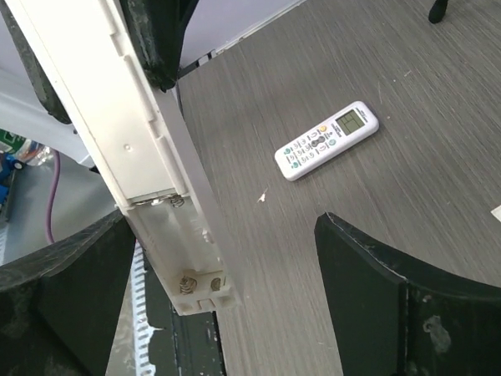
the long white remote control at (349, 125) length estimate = 13.0 centimetres.
